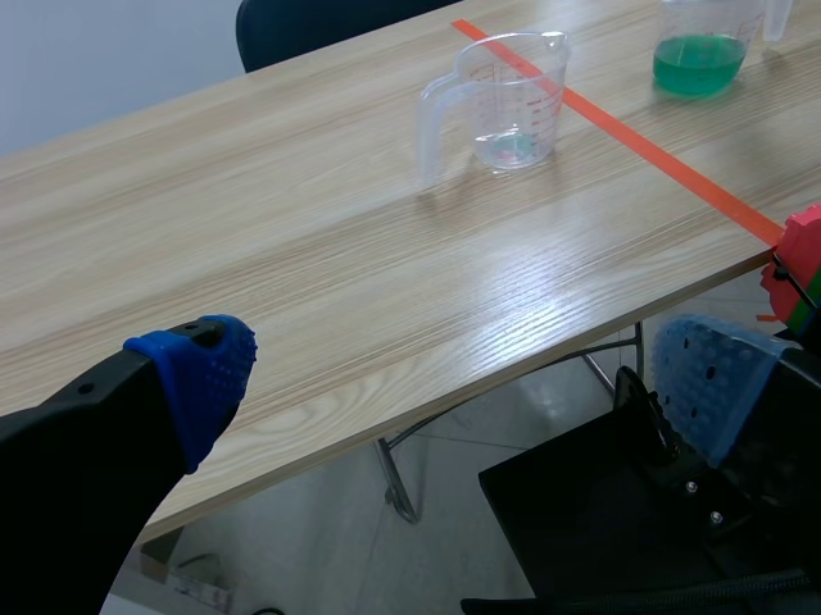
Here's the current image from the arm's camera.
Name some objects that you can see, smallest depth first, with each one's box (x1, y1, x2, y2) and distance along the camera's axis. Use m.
1. orange tape strip: [453, 19, 784, 247]; 0.353 m
2. clear plastic measuring cup: [418, 32, 570, 187]; 0.379 m
3. clear plastic measuring cup: [653, 0, 793, 96]; 0.440 m

